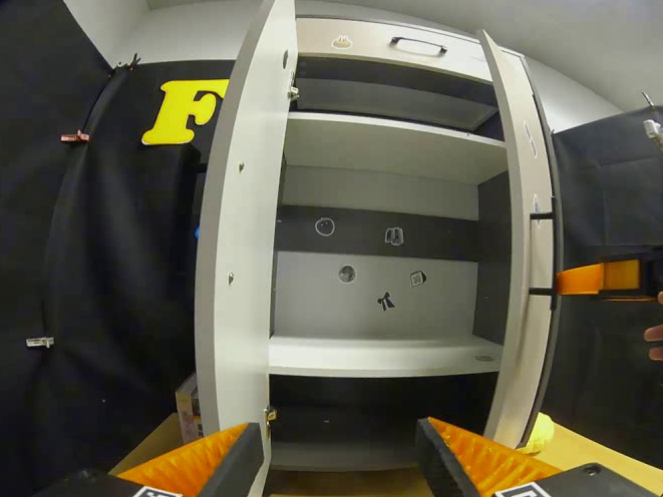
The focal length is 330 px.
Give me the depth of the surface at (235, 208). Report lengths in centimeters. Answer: Its depth is about 23.7 centimeters.
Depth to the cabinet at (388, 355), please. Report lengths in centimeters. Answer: About 51.7 centimeters.
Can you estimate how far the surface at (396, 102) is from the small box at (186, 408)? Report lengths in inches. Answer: 34.2 inches
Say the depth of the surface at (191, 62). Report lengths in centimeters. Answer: 101.9 centimeters or so.
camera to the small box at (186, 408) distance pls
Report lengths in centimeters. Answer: Close to 46.3 centimeters.
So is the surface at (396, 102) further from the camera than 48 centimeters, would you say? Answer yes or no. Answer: yes
